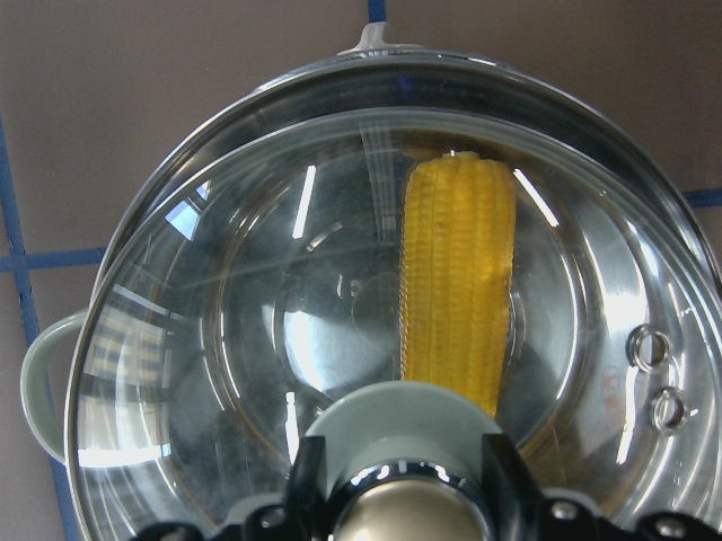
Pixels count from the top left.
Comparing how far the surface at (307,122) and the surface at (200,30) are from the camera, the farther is the surface at (200,30).
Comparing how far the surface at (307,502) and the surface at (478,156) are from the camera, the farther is the surface at (478,156).
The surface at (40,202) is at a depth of 32.4 cm.
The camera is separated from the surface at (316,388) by 29.4 cm.
